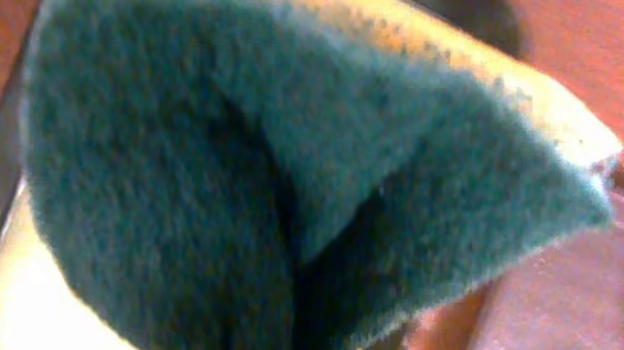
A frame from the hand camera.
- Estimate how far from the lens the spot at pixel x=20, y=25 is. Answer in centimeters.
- approximately 21.0 cm
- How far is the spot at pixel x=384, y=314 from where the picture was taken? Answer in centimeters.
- approximately 7.1 cm
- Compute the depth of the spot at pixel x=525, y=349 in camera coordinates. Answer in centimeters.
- approximately 28.2 cm
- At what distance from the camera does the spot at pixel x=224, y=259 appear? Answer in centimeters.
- approximately 7.1 cm
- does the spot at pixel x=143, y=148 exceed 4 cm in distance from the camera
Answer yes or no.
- yes
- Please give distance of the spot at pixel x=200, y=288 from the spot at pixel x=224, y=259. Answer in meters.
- approximately 0.006 m
